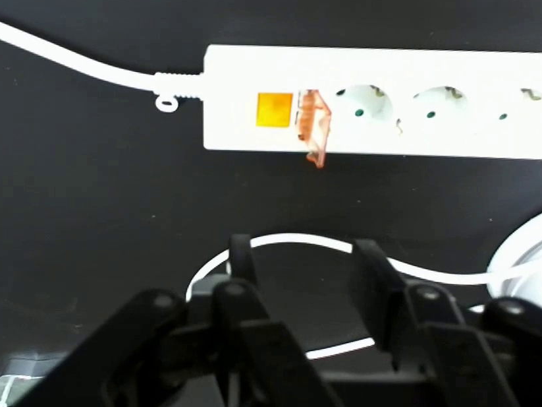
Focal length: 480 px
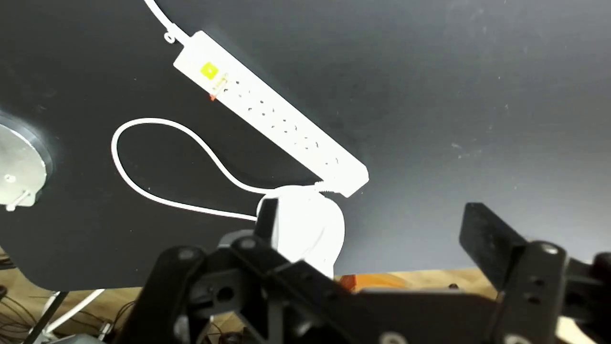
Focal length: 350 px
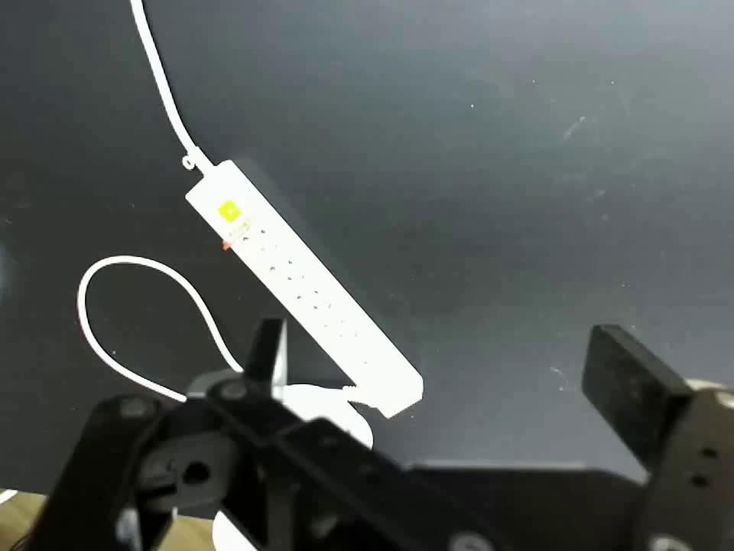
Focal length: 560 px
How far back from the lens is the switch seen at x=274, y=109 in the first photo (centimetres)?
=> Approximately 27.7 centimetres.
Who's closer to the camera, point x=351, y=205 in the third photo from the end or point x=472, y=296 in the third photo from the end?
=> Point x=351, y=205 in the third photo from the end.
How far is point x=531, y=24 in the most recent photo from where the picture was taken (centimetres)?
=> Approximately 49.8 centimetres.
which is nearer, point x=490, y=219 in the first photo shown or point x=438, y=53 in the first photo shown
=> Point x=438, y=53 in the first photo shown.
